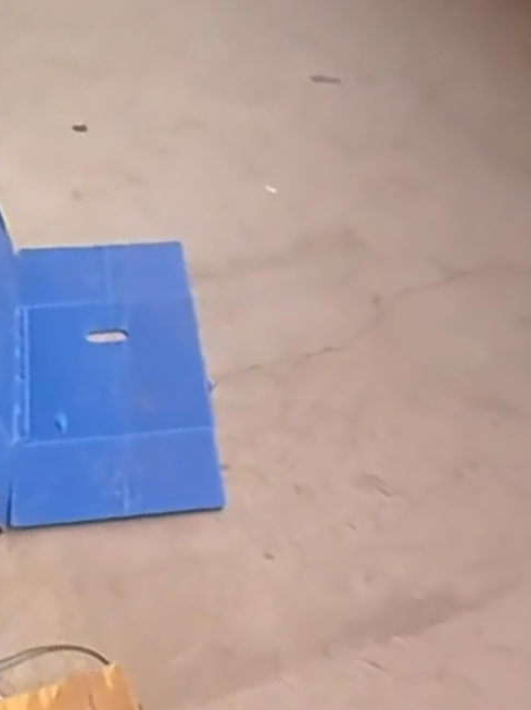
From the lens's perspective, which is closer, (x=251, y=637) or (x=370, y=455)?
(x=251, y=637)

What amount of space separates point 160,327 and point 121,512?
0.524m

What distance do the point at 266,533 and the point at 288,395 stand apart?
0.341 meters

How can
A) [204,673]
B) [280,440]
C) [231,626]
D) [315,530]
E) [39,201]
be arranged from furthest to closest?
1. [39,201]
2. [280,440]
3. [315,530]
4. [231,626]
5. [204,673]

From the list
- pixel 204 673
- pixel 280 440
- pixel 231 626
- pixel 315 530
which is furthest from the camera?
pixel 280 440

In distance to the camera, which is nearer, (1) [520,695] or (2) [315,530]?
(1) [520,695]

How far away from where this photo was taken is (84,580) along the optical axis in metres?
1.373

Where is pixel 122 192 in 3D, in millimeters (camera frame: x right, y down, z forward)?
(-371, -408, 2193)

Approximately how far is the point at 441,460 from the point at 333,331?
40.2 cm

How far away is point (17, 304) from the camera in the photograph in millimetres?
1798

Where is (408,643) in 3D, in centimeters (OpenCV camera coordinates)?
(22.8, 45.5, 126.4)

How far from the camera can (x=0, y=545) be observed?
1390mm

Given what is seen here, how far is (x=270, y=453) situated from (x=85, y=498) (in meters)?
0.361

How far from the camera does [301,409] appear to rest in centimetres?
165.5

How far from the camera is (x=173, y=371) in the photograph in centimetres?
173.4

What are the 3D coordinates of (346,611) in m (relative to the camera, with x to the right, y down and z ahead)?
(0.134, 0.417, 1.303)

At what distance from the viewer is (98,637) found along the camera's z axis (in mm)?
1301

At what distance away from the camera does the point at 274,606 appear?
4.333 feet

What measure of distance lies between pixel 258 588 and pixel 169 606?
0.153m

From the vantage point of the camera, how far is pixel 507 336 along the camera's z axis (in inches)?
74.32

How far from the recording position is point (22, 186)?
88.58 inches

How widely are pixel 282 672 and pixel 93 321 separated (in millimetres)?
913
